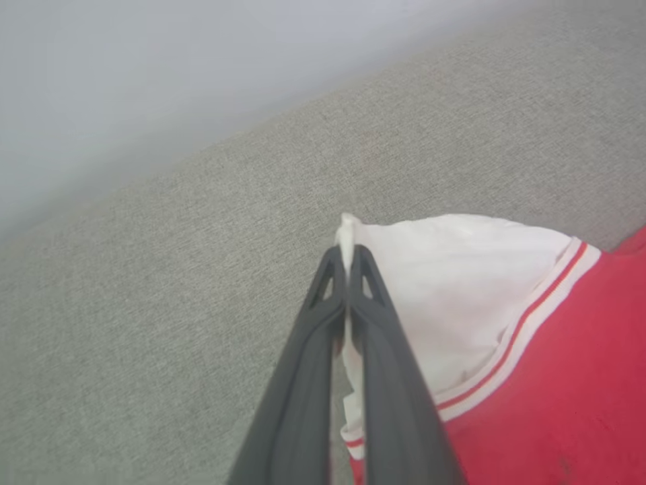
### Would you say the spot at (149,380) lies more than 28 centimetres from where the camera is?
nope

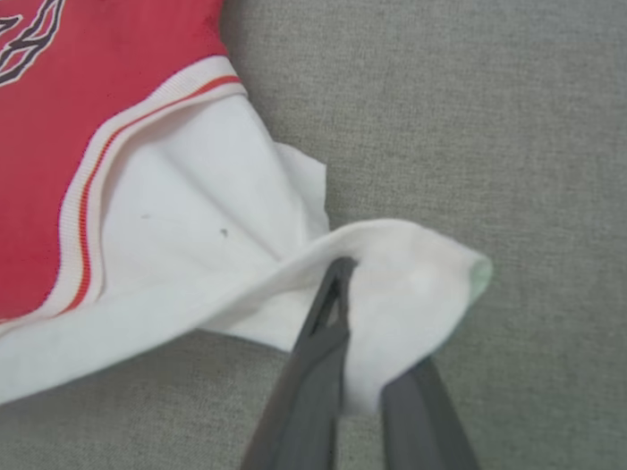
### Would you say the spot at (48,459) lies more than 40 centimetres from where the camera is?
nope

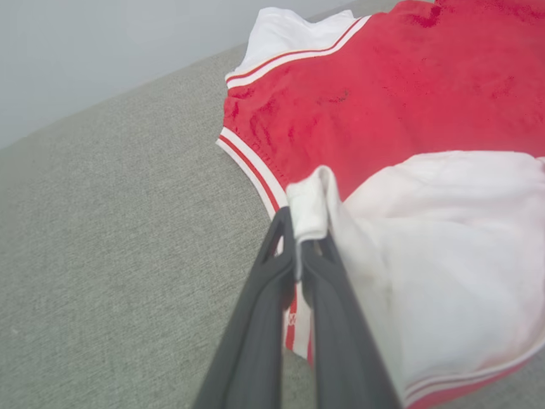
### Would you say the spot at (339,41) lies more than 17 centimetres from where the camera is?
yep

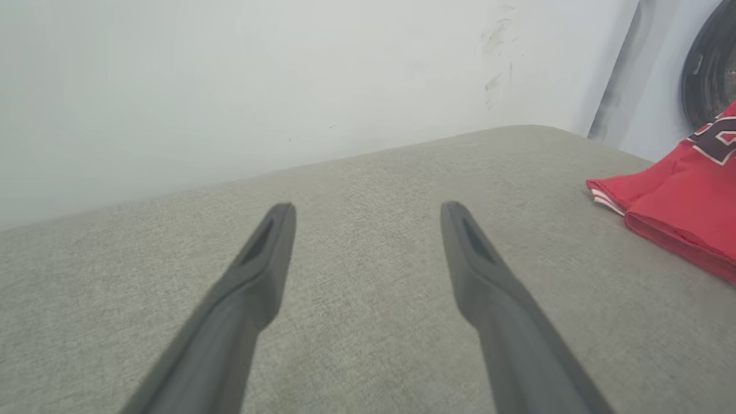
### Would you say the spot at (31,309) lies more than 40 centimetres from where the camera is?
nope

